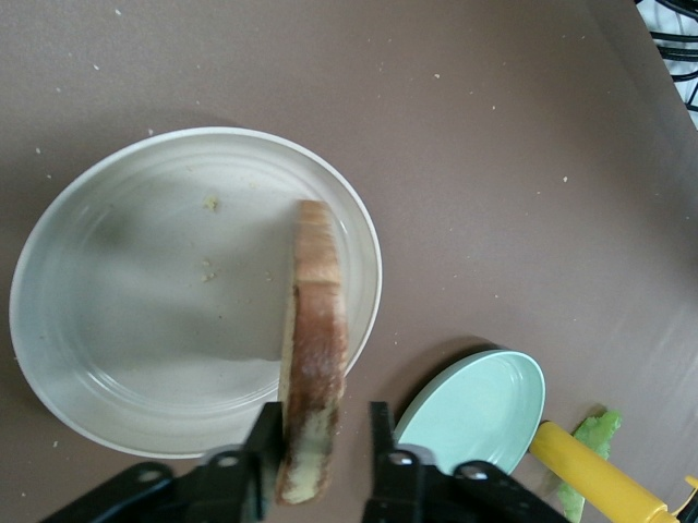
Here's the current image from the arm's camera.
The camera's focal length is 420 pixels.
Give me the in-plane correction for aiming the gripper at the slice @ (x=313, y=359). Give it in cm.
0.3 cm left; 3.4 cm up.

